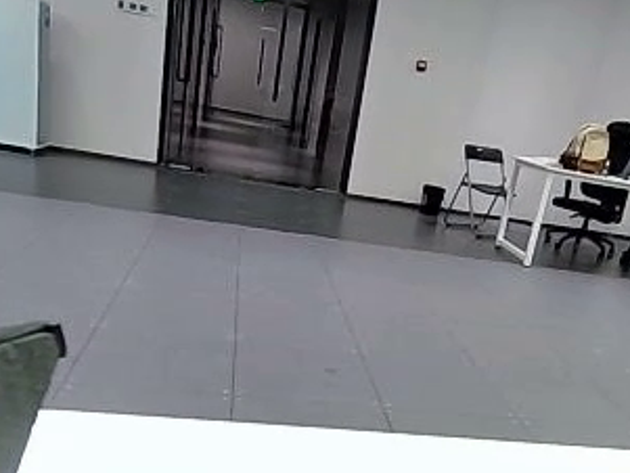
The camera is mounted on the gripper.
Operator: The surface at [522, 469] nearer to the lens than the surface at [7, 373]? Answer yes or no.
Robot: No.
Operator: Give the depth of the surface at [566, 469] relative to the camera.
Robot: 464 mm.
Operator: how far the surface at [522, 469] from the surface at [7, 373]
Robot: 439 mm.
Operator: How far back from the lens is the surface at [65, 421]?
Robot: 430 mm.
